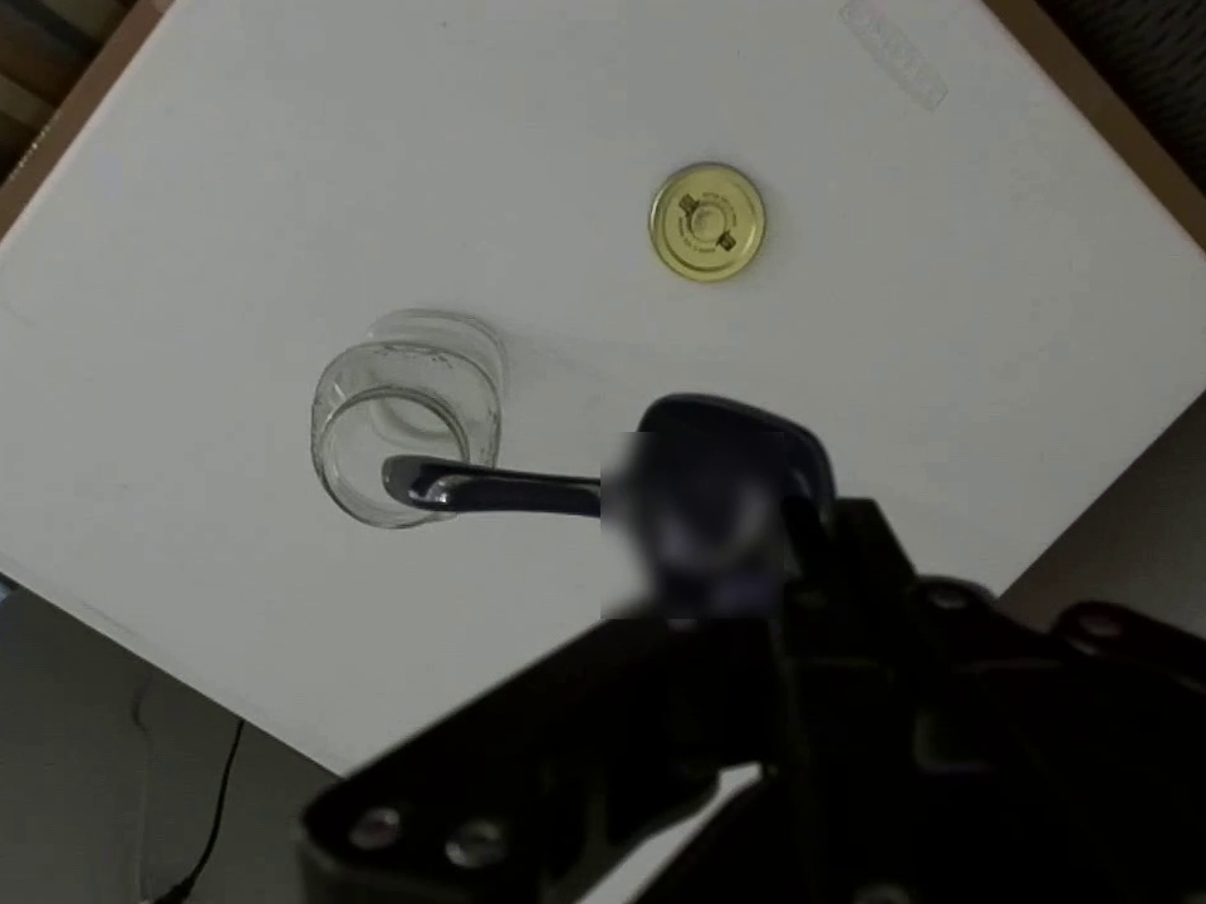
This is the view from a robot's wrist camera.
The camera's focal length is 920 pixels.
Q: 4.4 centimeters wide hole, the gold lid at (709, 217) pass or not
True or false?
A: False.
